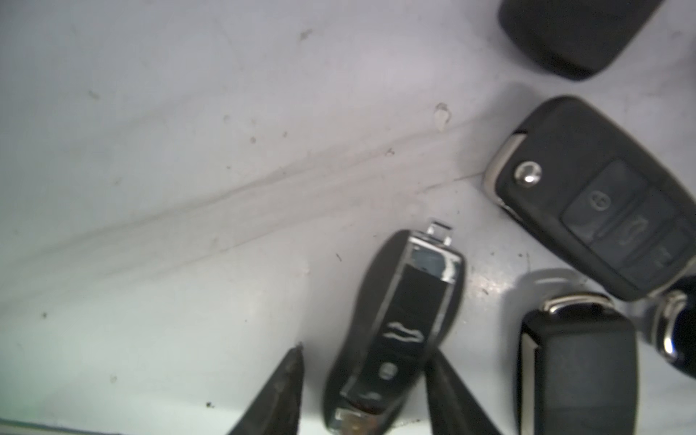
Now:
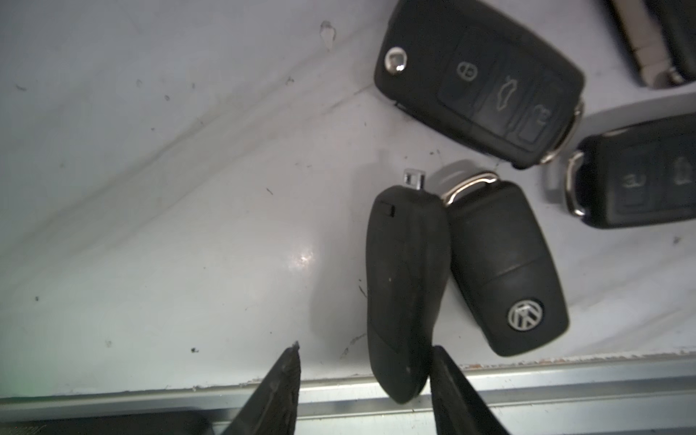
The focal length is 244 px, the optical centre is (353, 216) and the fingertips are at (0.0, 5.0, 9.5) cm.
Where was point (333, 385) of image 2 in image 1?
out of view
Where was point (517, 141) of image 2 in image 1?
[630, 277]
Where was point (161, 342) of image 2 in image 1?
[174, 389]
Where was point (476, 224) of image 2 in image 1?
[575, 345]
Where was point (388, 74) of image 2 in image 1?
[514, 182]
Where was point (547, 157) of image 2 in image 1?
[650, 294]
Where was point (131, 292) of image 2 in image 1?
[154, 330]
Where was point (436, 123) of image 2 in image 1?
[548, 240]
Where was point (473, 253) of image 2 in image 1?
[560, 373]
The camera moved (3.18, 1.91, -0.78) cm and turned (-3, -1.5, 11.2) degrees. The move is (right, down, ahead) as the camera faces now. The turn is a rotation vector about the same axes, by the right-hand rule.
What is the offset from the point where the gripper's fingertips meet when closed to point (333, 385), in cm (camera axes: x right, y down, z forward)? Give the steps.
Match in image 1: out of view, so can't triangulate
Depth by eye ≈ 11.7 cm
Right of the camera ≈ -1.0 cm
Down from the camera ≈ 7.6 cm
Offset = (right, down, depth) - fingertips = (-1.0, 7.6, 11.7) - (0.0, 5.0, 9.5) = (-1.0, 2.6, 2.2) cm
Between the fingers? no
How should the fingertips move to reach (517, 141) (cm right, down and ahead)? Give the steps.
Match in image 1: (630, 277)
Lens distortion: small
Corrected for the turn = (630, 277) rotated by (3, 1.5, -11.2) degrees = (649, 209)
Shift in x = 649 - 517 = 132 px
Pixels from centre = 649 - 353 = 296 px
Depth = (focal length · move right - pixels from centre · move ahead) / shift = (244 · 3.18 - 296 · (-0.78)) / 132 = (775.92 - (-230.88)) / 132 = 1006.8 / 132 = 7.6 cm
Right of the camera ≈ 5.1 cm
Down from the camera ≈ -2.2 cm
Offset = (right, down, depth) - fingertips = (5.1, -2.2, 7.6) - (0.0, 5.0, 9.5) = (5.1, -7.2, -1.9) cm
Between the fingers? no
